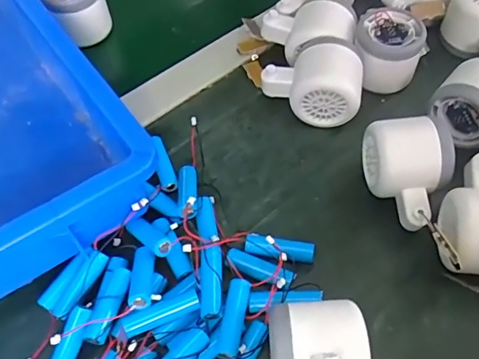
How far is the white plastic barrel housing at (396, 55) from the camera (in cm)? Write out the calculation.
Endpoints: (387, 7), (387, 94)
True size: about 7.8 cm
Size in the image = 94 - 7 = 87 px
Focal length: about 470 px
Depth = focal length * true size / size in the image = 470 * 7.8 / 87 = 42.1 cm
